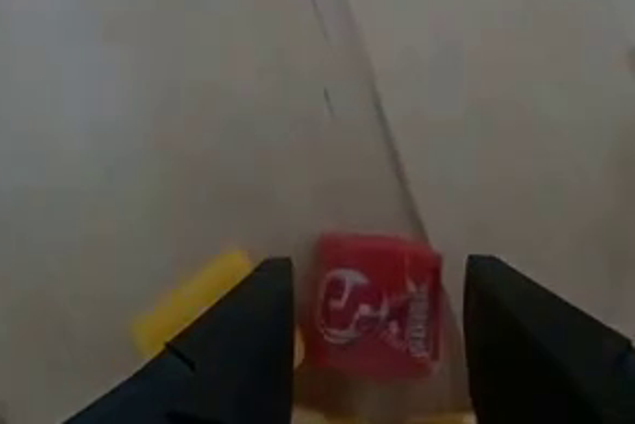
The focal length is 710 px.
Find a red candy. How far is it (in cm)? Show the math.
Pixel: (372, 325)
Opposite edges: (369, 377), (377, 235)
Apparent size = √((377 − 369)² + (377 − 235)²) = 142 px
Real size ≈ 2.2 cm
Depth = focal length × real size / apparent size = 710 × 2.2 / 142 = 11.0 cm
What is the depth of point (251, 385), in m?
0.068
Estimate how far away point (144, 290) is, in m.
0.116
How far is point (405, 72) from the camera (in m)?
0.120
